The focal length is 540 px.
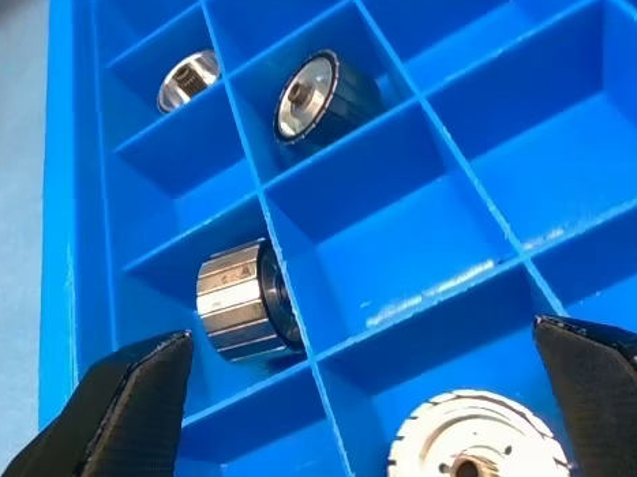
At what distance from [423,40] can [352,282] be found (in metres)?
0.093

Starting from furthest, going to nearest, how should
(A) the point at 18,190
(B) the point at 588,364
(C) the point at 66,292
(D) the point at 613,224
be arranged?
(A) the point at 18,190
(C) the point at 66,292
(D) the point at 613,224
(B) the point at 588,364

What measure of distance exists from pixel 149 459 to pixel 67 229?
0.316 feet

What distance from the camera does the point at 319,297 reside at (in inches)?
5.99

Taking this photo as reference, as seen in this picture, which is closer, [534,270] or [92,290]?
[534,270]

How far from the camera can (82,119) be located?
0.608 ft

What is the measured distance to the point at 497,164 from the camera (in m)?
0.166

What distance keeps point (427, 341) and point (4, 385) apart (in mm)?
185

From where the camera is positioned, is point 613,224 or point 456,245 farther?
point 456,245

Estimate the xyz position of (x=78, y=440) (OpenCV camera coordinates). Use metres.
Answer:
(-0.030, 0.025, 0.065)

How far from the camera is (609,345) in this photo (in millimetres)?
80

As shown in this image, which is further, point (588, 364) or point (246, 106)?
point (246, 106)

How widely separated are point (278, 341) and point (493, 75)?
9.3cm

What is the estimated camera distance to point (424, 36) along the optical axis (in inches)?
7.67

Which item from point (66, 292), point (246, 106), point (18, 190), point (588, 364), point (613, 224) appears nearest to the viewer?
point (588, 364)

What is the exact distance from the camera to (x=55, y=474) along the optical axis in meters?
0.060

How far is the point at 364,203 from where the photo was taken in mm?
172

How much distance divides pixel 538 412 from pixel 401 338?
0.124 ft

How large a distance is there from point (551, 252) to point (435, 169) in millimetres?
57

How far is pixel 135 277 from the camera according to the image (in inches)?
6.47

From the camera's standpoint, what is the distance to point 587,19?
142 millimetres

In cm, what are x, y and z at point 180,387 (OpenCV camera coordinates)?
(-2.4, 2.7, 9.4)

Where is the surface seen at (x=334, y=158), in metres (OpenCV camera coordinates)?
(0.005, -0.023, 0.157)
